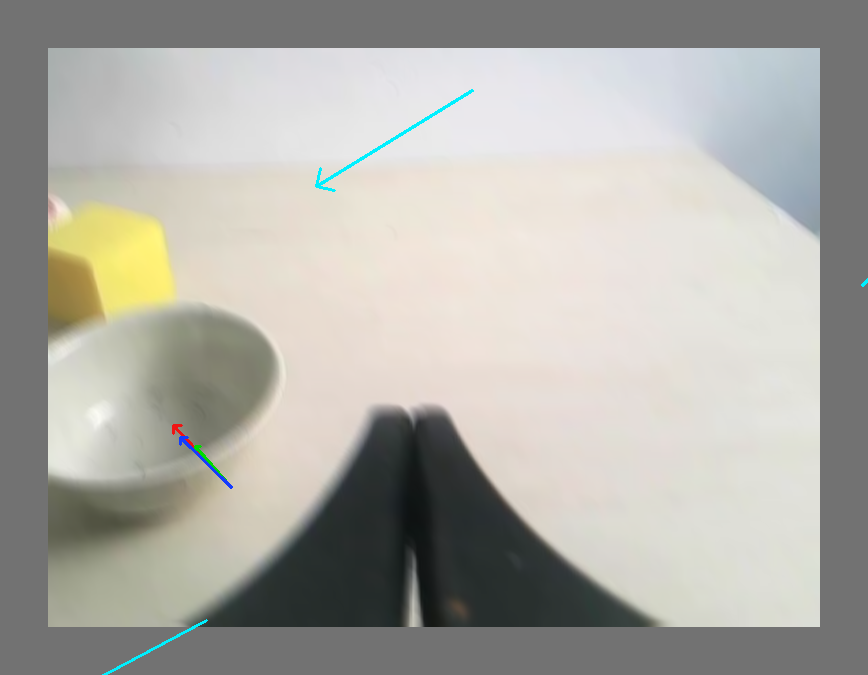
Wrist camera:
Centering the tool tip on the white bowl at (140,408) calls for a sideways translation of 0.142 m left.
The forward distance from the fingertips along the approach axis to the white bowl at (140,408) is 0.219 m.
